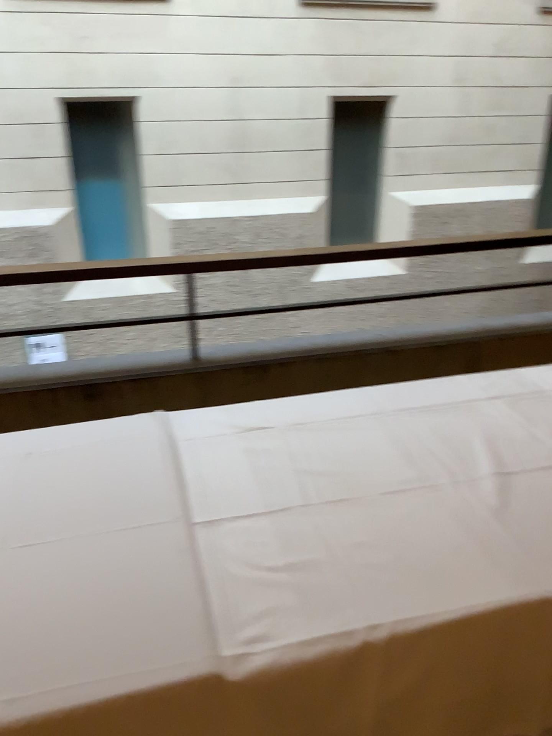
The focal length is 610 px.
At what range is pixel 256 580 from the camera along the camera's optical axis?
1.08 meters

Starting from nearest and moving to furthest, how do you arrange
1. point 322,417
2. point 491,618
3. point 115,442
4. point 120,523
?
point 491,618, point 120,523, point 115,442, point 322,417

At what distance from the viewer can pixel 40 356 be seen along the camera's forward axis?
2422 mm

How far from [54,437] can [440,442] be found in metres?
0.97

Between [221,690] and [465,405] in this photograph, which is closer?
[221,690]

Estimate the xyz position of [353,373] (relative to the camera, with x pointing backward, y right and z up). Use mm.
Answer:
(-2705, 350, -61)

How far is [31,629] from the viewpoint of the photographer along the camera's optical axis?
3.21 ft

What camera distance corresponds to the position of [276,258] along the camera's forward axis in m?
2.55

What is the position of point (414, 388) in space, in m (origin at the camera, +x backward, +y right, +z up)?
(-1.76, 0.40, -0.08)

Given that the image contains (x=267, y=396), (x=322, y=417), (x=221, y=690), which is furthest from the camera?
(x=267, y=396)

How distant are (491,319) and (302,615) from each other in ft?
7.54

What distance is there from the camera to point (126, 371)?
2.51 m

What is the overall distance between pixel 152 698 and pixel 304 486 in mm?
561

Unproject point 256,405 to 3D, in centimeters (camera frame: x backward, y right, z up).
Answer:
(-169, -5, -13)

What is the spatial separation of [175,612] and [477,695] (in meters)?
0.57

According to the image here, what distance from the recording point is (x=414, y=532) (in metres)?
1.20

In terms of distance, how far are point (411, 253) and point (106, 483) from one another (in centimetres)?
182

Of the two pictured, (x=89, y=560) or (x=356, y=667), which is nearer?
(x=356, y=667)

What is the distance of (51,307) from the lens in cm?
237

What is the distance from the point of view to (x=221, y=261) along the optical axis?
250 cm

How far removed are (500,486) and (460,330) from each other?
1713 mm

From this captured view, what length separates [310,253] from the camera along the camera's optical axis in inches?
103
